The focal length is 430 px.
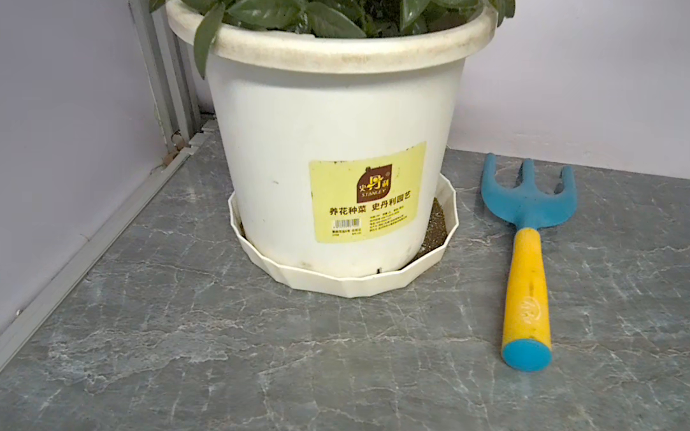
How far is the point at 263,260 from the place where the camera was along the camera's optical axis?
27.6 centimetres

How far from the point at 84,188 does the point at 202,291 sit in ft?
0.516

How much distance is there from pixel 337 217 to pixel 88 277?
175mm

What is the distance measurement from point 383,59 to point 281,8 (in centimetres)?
4.8

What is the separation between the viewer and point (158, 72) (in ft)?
1.422

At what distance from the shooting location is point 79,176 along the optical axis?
1.164 feet

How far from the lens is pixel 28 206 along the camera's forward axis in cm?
31.4

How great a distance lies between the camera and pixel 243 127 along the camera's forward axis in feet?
0.746

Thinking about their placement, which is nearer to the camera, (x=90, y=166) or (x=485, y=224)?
(x=485, y=224)

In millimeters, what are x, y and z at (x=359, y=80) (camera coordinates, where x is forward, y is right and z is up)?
(196, 7, 54)

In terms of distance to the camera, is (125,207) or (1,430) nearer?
(1,430)

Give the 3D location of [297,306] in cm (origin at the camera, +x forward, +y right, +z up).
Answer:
(26.7, -2.9, -5.5)

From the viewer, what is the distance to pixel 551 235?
0.324 m

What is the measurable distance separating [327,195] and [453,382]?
11.8 cm

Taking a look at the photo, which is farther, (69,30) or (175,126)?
(175,126)

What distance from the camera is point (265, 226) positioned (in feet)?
0.863

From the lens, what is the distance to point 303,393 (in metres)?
0.219
